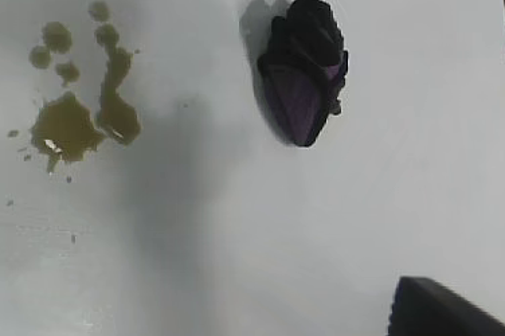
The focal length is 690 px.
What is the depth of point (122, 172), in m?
0.370
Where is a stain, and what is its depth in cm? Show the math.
Pixel: (65, 135)
Opposite edges: (46, 105), (79, 159)
Span in pixels = √((79 - 46)² + (159 - 105)²) = 63 px
Real span ≈ 3.2 cm
Depth = focal length × real span / span in pixels = 690 × 3.2 / 63 = 35.0 cm
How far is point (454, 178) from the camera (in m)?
0.541
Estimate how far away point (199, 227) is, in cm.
40.0
